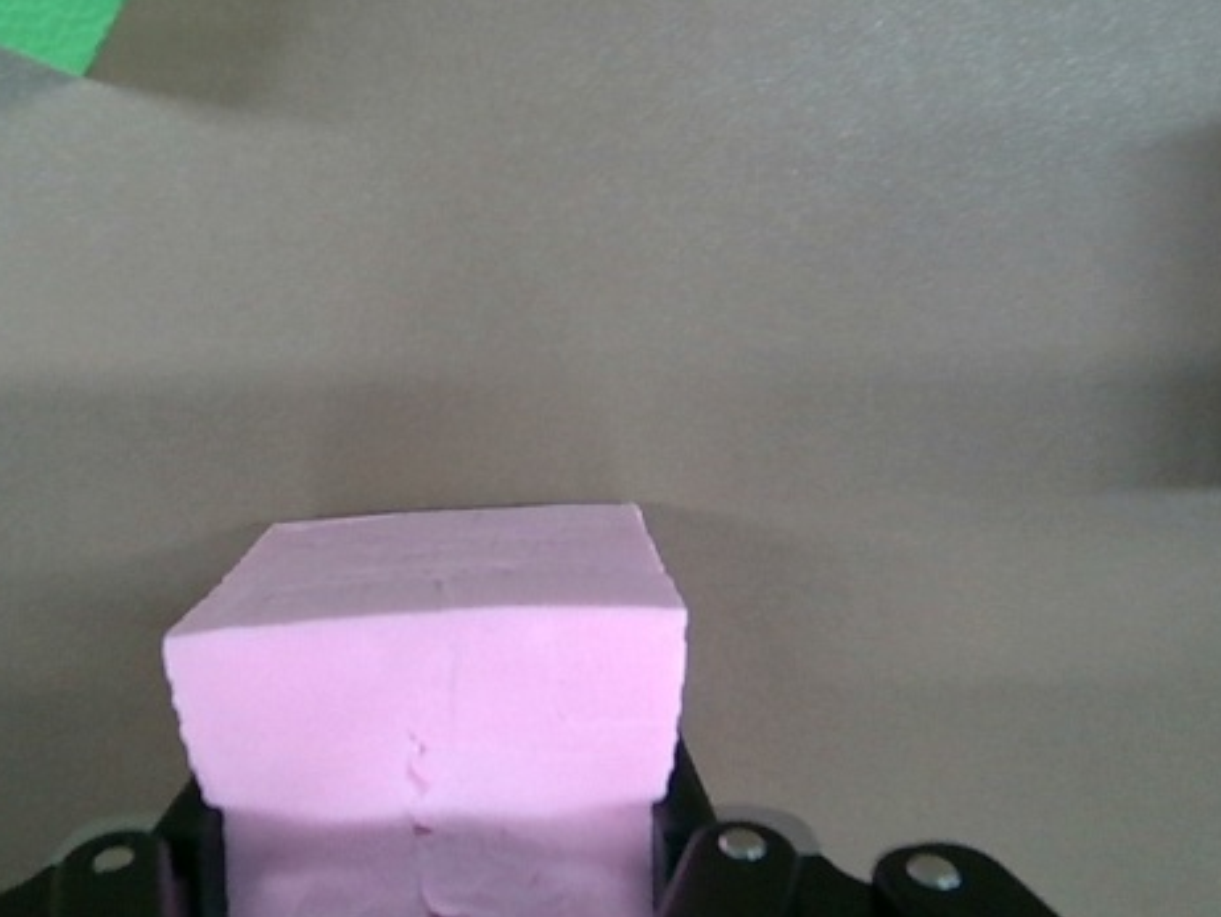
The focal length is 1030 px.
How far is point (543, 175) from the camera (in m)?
0.178
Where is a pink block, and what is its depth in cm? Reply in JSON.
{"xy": [429, 701], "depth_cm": 11.9}
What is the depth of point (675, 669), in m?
0.119
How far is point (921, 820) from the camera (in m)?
0.194
